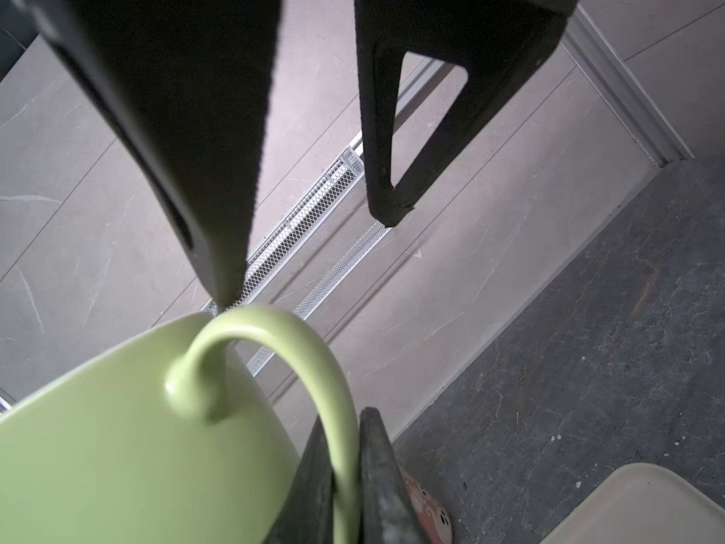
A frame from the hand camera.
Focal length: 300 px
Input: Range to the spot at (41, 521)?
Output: The depth is 0.062 m.
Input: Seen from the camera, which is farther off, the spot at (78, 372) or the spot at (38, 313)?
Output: The spot at (38, 313) is the more distant one.
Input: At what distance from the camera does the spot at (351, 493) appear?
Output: Roughly 0.070 m from the viewpoint.
